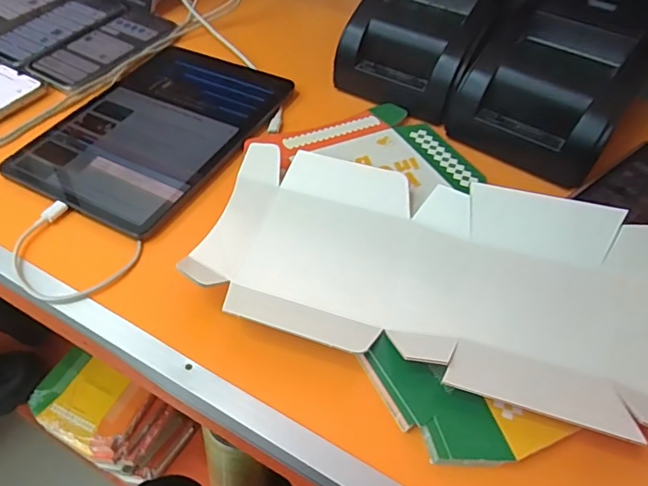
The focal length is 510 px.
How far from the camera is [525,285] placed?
1.273 ft

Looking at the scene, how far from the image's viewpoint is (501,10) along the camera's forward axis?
50.8 cm

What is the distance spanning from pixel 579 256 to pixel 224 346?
26.4 cm

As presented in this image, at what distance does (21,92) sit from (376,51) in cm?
36.0

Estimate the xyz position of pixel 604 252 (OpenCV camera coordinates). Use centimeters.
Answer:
(19.8, 0.8, 39.8)

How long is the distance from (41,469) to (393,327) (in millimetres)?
1178

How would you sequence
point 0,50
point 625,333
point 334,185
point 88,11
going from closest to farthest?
point 625,333
point 334,185
point 0,50
point 88,11

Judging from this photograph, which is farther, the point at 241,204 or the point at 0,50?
the point at 0,50

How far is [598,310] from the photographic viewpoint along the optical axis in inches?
14.78

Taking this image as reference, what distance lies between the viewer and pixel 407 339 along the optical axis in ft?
1.099

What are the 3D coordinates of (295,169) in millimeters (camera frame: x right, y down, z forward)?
(-25, -61, 431)

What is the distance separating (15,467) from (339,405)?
1152 mm

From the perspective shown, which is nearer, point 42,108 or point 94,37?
point 42,108

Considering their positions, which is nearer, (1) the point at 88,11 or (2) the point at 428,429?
(2) the point at 428,429

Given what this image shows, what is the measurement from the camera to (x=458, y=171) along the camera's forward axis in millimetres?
466

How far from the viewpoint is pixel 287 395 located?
0.347 metres

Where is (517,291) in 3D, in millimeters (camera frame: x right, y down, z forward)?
(134, 35, 383)

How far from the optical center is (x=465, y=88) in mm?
481

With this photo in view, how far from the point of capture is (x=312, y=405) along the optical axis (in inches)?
13.56

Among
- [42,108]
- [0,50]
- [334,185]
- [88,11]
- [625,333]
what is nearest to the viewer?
[625,333]

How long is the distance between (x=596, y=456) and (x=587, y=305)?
0.109 metres

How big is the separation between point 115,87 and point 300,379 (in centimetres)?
36.2

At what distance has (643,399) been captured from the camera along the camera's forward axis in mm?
320
